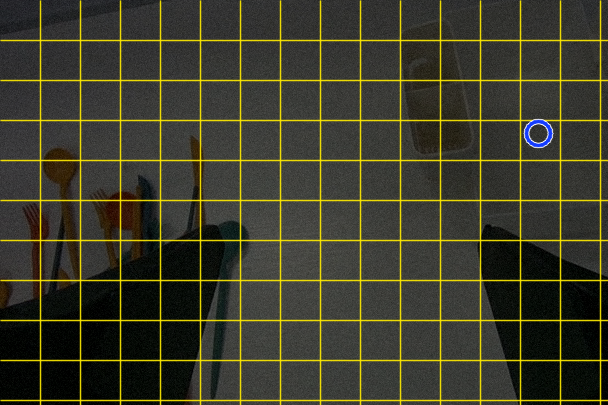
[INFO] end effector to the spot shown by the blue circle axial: 24.0 centimeters
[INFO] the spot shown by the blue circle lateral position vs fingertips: 19.3 centimeters right
